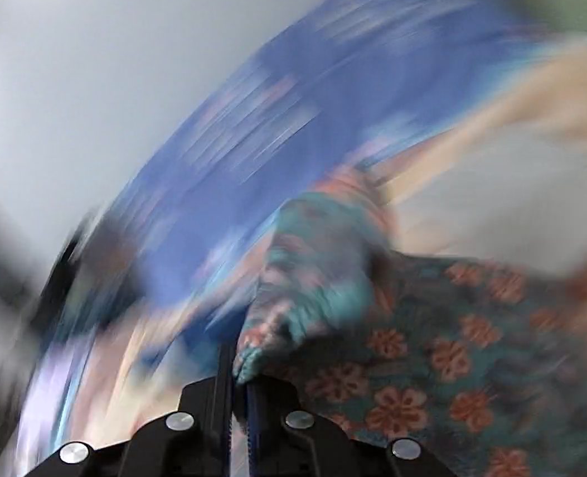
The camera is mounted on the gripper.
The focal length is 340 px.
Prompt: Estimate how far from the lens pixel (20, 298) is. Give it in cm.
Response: Around 216.8 cm.

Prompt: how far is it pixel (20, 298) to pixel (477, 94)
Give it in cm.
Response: Around 323.5 cm.

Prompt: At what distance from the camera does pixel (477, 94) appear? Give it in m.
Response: Around 0.755 m.

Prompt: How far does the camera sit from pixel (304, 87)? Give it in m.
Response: Around 0.948 m.

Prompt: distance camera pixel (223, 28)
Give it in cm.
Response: Around 101.7 cm.

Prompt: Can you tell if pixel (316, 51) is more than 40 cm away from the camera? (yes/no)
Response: Yes.

